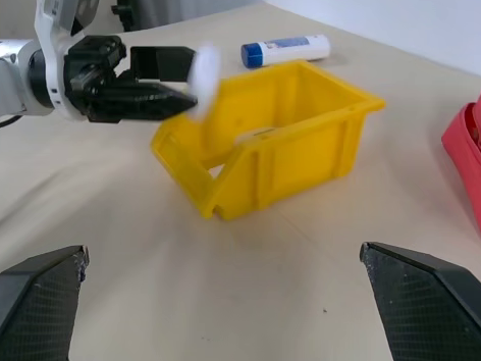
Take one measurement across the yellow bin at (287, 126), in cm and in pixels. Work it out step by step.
Physical span ≈ 18.8 cm
Edge pixels: (171, 174), (368, 93)
Span in the image = √((368 - 171)² + (174 - 93)²) = 213 px
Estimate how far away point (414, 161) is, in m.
0.393
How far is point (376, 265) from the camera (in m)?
0.098
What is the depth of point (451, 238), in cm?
31.5
